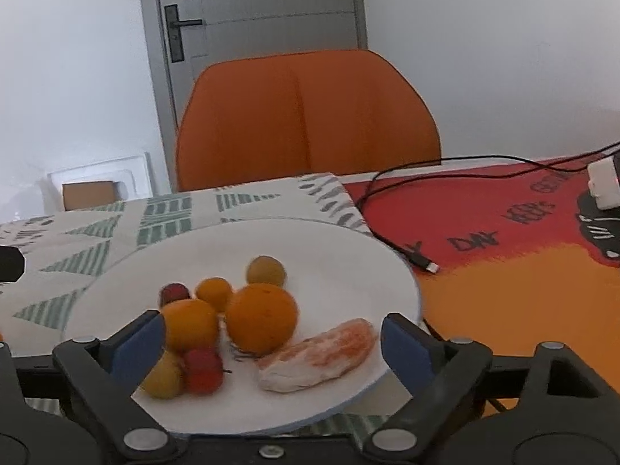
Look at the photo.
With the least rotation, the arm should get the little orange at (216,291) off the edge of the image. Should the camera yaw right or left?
right

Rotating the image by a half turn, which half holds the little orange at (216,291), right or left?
right

